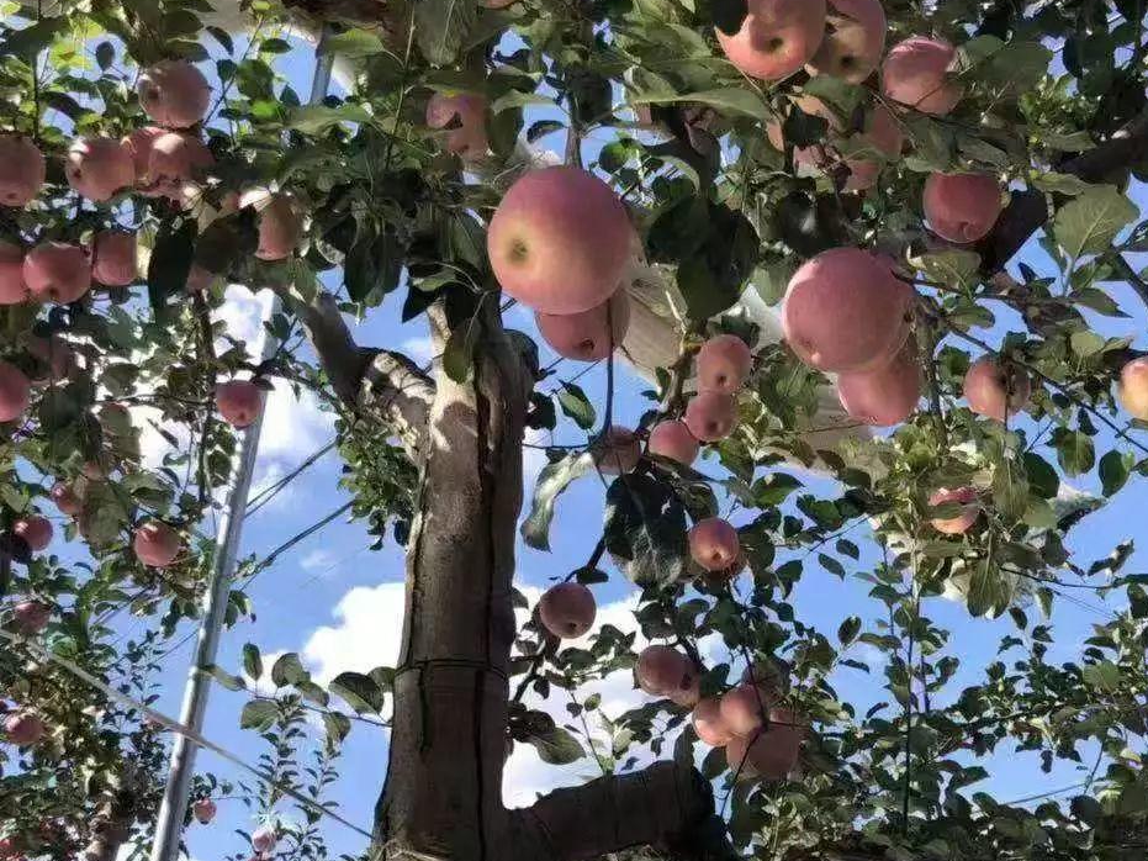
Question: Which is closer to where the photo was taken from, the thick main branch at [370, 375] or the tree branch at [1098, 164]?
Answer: The tree branch.

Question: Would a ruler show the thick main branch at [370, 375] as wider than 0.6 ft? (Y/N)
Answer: N.

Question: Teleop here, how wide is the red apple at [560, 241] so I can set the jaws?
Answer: ~0.3 ft.

